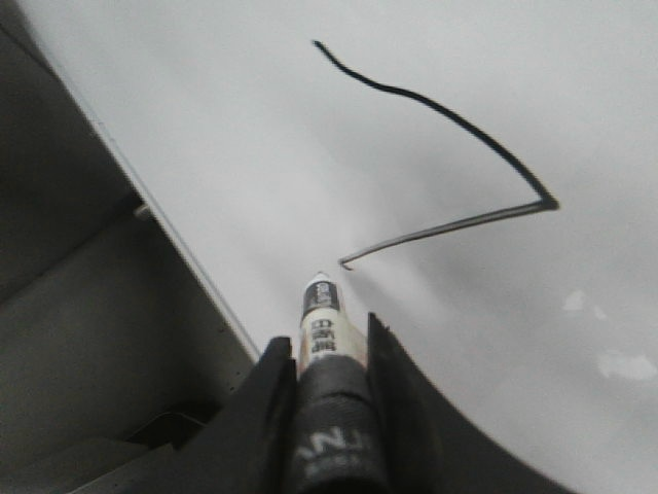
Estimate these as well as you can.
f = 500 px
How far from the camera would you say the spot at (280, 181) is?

263 mm

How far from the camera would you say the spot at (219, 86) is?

275 mm

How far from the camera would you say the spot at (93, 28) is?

386 mm

